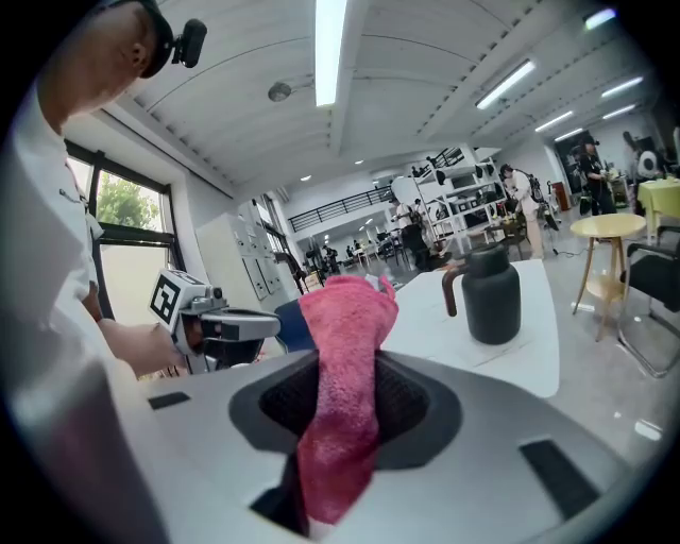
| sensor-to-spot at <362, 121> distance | 2.00 m |
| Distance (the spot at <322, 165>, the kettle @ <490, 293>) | 3.06 m |
